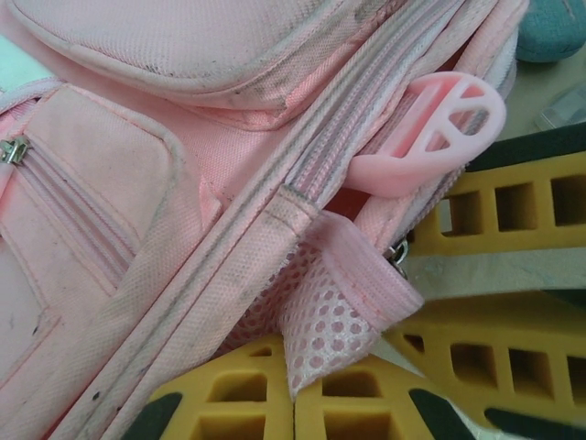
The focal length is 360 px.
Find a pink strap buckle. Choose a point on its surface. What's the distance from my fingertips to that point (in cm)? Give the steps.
Where the fingertips would meet: at (292, 348), depth ~ 9.4 cm
Pink strap buckle: at (426, 147), depth ~ 7.6 cm
Ahead = object depth - fingertip depth = 7.6 - 9.4 = -1.8 cm
Right of the fingertips ~ 2.8 cm
Down from the fingertips ~ -4.9 cm
Straight-line distance = sqrt(ahead**2 + right**2 + down**2) = sqrt((-1.8)**2 + 2.8**2 + (-4.9)**2) = 5.9 cm
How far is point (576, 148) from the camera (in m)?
0.07
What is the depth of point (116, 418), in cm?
7.3
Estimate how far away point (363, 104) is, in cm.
8.2
